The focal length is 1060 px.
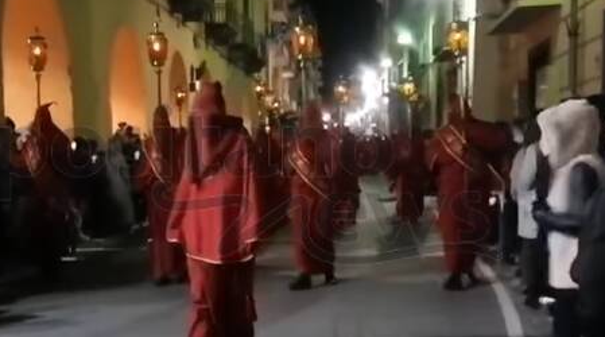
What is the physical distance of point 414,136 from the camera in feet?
68.8

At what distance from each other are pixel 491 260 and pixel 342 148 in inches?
92.7

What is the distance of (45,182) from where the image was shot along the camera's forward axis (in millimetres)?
12295

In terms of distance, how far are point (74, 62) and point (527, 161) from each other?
34.9 ft

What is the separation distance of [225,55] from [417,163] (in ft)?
67.4

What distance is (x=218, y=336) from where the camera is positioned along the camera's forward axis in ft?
23.4

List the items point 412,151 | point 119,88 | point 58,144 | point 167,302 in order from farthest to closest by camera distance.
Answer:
point 119,88 → point 412,151 → point 58,144 → point 167,302

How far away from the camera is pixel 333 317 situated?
9595 millimetres

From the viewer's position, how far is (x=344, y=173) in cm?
1313

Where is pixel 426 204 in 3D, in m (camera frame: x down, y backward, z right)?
(0.77, -23.05, 2.67)

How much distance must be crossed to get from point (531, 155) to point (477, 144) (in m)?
1.24

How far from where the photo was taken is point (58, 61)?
18373 millimetres

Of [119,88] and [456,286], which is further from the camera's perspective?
[119,88]

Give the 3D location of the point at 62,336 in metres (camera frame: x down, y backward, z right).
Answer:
(1.38, -8.67, -1.98)

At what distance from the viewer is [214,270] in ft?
23.3

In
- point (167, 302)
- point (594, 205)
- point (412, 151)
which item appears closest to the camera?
point (594, 205)

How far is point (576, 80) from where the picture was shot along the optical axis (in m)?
16.1

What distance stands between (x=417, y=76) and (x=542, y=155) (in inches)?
1723

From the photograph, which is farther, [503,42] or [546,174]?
[503,42]

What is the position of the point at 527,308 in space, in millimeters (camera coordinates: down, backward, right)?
(1291, -9902, 2080)

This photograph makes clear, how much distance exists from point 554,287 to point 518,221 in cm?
600

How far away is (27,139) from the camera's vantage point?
41.4 ft

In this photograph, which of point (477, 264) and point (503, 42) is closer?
point (477, 264)
